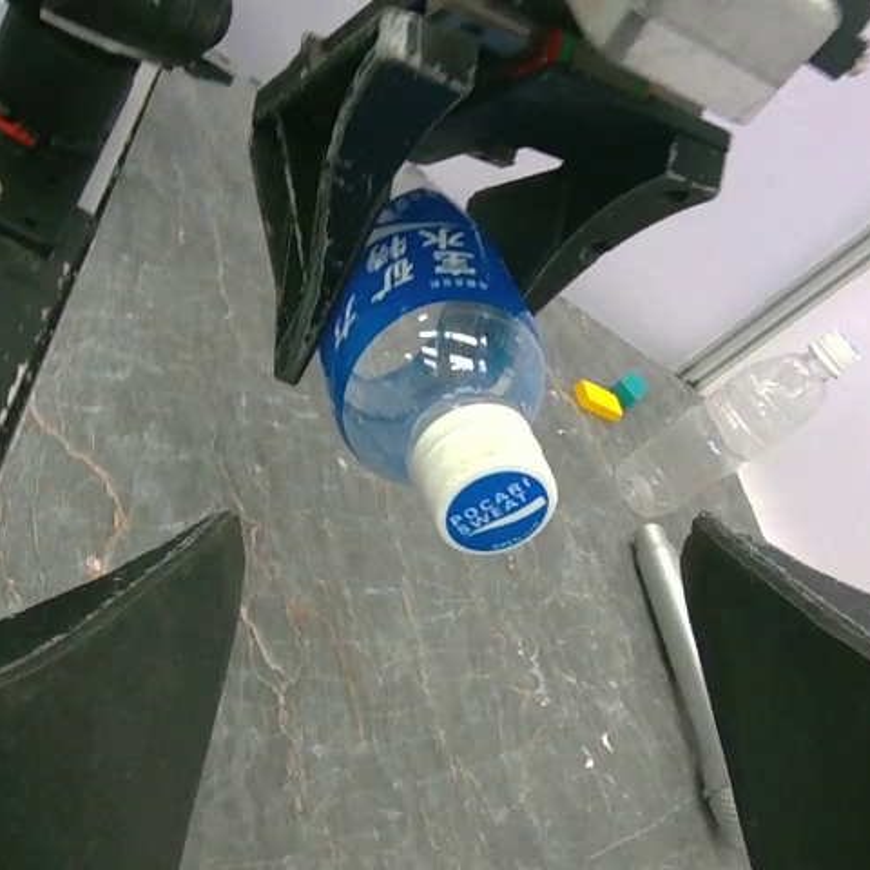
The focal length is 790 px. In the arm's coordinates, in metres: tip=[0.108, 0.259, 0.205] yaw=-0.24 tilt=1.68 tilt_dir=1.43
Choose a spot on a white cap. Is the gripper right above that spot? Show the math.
White cap: at (483, 479)
Where the gripper would land: (57, 830)
Offset right in the image ≈ 0.009 m
Offset up in the image ≈ 0.020 m
Image right, in the arm's axes = (cos(yaw), sin(yaw)) = (cos(-0.24), sin(-0.24)) = (0.971, -0.238)
Image up, in the arm's axes = (-sin(yaw), cos(yaw)) = (0.238, 0.971)
Move = offset right × image right + offset up × image up = 0.009 × (0.971, -0.238) + 0.020 × (0.238, 0.971) = (0.013, 0.017) m
New position = tip + move = (0.108, 0.259) + (0.013, 0.017) = (0.121, 0.276) m
Distance to move = √(0.013² + 0.017²) = 0.021 m
Lined up (within 0.02 m)? 0.021 ≥ 0.02, so no
